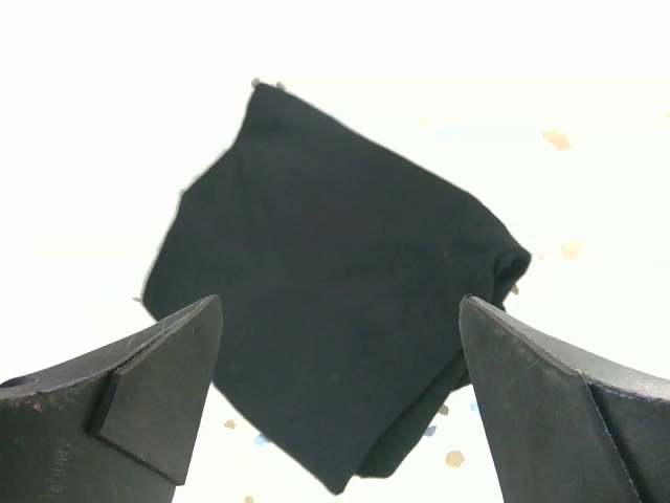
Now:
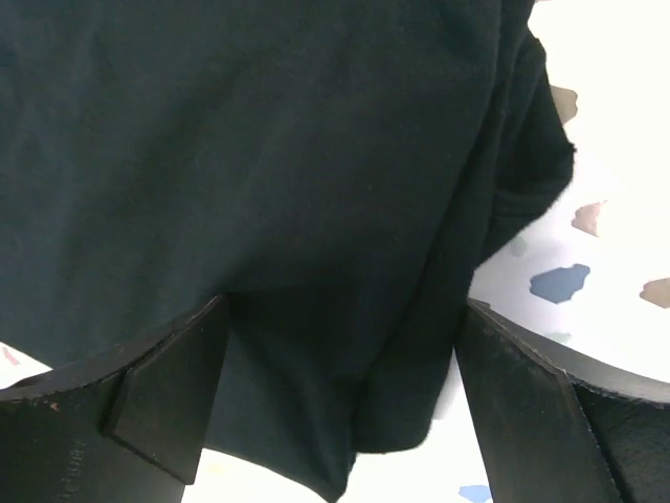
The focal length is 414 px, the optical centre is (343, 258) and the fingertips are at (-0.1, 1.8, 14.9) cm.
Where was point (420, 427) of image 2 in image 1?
[395, 462]
